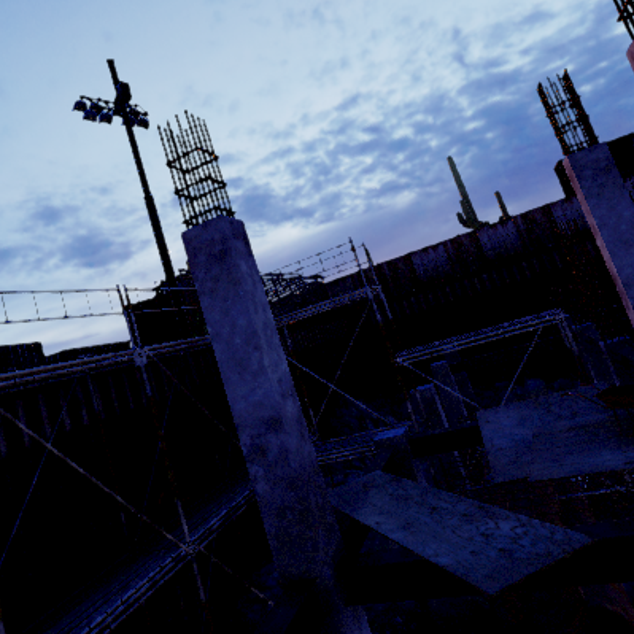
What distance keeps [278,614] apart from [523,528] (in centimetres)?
257

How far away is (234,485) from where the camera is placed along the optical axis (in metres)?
14.0

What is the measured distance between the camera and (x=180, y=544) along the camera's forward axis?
9887mm

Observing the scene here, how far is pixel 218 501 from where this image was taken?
12853mm

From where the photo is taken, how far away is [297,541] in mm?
5863

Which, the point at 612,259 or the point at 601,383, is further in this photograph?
the point at 601,383

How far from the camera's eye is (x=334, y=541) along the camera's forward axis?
6141 mm

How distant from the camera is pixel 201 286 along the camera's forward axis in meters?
6.05

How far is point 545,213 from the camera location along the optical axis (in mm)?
29723

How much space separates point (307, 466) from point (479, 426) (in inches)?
209

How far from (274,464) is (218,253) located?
8.21ft

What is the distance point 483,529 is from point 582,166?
6.59m

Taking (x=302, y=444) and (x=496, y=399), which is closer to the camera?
(x=302, y=444)

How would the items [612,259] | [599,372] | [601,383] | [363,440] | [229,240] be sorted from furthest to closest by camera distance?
[599,372]
[363,440]
[601,383]
[612,259]
[229,240]

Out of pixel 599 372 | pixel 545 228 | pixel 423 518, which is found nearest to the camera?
pixel 423 518

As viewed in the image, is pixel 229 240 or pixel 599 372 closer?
pixel 229 240

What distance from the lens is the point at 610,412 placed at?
27.4 ft

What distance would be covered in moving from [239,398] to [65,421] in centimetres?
599

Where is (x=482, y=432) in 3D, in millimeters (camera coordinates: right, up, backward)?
(2781, -1957, -9469)

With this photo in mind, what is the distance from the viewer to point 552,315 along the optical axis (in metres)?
12.6

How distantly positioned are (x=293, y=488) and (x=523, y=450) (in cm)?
384

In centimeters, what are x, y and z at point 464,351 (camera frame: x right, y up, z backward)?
(668, -150, -2492)

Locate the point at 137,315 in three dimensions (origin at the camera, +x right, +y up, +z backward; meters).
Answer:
(-7.91, 0.09, -21.49)
